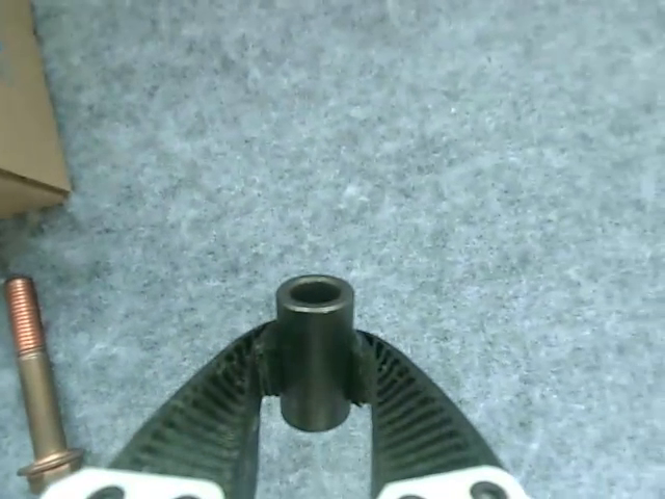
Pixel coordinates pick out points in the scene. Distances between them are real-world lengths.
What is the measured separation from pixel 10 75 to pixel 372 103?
12.2cm

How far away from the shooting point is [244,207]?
17.1 centimetres

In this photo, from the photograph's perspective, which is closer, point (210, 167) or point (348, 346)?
point (348, 346)

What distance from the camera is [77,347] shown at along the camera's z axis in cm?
17.2

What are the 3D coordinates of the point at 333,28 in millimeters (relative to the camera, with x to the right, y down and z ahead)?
(-4, -82, 174)

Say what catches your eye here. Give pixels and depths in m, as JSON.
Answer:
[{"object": "held sleeve", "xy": [311, 352], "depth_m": 0.108}]

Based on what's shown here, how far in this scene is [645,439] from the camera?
158mm

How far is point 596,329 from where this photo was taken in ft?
0.531

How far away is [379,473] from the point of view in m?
0.080

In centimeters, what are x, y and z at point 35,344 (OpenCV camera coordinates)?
(-11.0, 3.4, 16.8)

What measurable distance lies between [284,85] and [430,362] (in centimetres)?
11.3

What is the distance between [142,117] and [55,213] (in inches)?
1.91

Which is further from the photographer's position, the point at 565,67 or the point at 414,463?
the point at 565,67

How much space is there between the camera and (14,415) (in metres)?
0.172

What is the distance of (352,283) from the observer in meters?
0.167

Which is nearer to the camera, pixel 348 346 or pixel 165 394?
pixel 348 346

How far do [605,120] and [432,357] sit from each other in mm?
103

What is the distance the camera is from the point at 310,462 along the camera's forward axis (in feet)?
0.540
